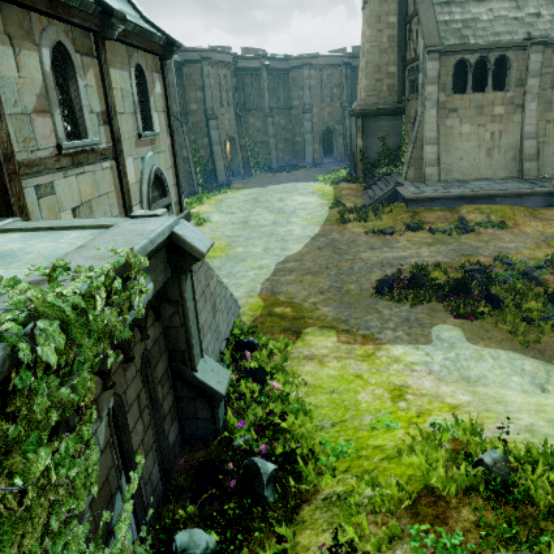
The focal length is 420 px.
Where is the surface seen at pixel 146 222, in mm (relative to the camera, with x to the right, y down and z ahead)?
(-1881, -813, 5966)

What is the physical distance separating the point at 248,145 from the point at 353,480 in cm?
3534

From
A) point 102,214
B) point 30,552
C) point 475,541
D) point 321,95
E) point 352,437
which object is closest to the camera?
point 30,552

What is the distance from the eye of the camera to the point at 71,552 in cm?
383

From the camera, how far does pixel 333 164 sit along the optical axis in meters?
42.0

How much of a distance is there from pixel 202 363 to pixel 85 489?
3105 mm

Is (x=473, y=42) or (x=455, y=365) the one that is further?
(x=473, y=42)

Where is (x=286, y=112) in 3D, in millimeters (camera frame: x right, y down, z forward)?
(886, -16413, 40099)

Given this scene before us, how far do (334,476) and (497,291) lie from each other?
7.69m

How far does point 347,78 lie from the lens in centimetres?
4058

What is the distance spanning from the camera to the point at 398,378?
8.51m

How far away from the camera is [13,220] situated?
659cm

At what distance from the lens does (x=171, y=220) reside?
5.99 metres

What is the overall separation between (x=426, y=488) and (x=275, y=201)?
20.2m

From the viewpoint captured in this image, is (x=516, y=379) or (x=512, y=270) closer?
(x=516, y=379)

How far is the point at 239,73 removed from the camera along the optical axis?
35772 millimetres

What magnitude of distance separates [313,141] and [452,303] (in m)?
32.6

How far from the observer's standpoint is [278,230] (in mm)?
19314

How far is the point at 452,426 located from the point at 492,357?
370cm

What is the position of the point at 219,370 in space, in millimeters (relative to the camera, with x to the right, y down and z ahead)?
(-991, 1578, 7350)

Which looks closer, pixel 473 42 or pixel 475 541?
pixel 475 541

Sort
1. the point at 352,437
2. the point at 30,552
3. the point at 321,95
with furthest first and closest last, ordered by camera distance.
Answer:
1. the point at 321,95
2. the point at 352,437
3. the point at 30,552

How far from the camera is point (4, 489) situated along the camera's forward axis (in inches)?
101
